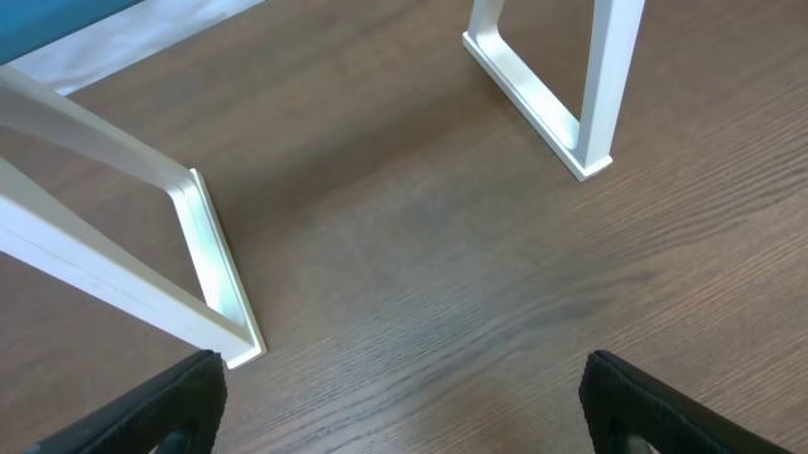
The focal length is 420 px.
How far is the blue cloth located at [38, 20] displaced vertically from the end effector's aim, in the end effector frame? Up: 7.3 centimetres.
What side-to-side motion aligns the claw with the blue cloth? Left: 10.9 centimetres.
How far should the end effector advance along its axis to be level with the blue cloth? Approximately 6.6 centimetres.
